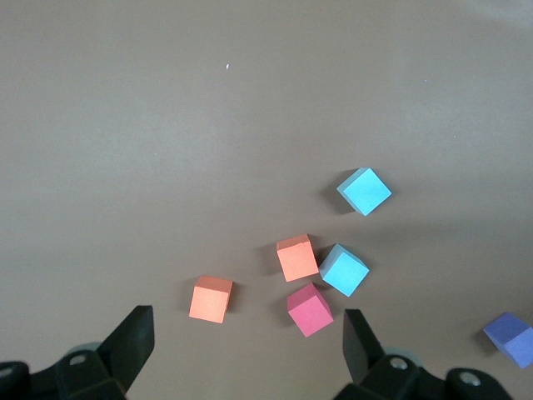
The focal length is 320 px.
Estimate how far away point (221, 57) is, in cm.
57.4
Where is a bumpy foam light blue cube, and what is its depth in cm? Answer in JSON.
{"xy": [363, 189], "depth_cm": 54.4}
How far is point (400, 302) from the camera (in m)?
0.64
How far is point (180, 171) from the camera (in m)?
0.60
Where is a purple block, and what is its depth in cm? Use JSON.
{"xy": [510, 333], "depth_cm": 59.5}
